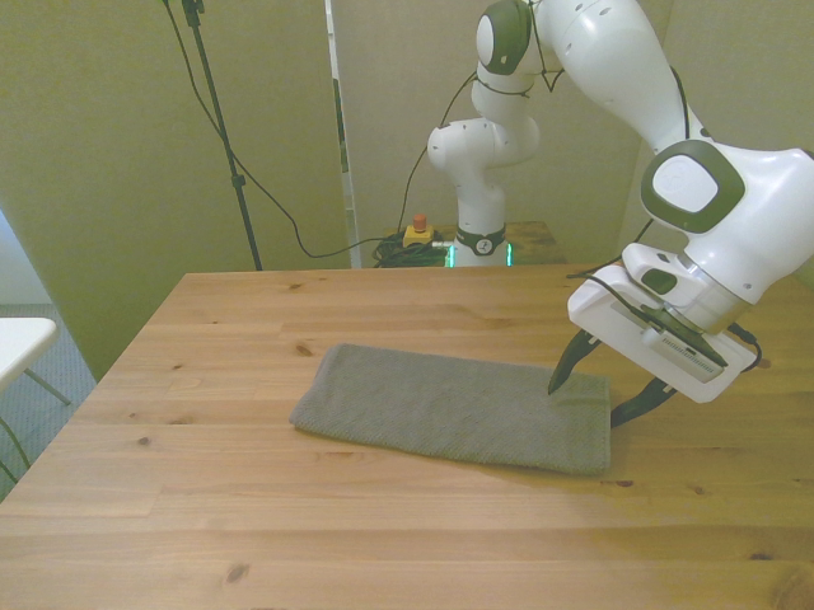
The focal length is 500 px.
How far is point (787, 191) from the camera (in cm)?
45.3
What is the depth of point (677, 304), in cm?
50.9
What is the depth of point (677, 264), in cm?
51.8
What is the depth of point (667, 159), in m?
0.530
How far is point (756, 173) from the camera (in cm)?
47.8
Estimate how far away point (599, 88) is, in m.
0.640
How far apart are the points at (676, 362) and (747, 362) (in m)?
0.070
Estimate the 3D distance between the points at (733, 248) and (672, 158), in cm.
11.4
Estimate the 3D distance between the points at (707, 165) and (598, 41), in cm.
22.6
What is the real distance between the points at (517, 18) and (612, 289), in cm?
43.8
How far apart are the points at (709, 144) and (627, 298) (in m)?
0.173
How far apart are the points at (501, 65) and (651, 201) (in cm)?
35.8
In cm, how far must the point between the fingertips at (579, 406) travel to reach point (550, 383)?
4.8
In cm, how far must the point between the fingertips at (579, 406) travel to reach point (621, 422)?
5.1
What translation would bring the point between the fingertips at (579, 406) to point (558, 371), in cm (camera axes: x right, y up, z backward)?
-3.1, 4.5, 1.7
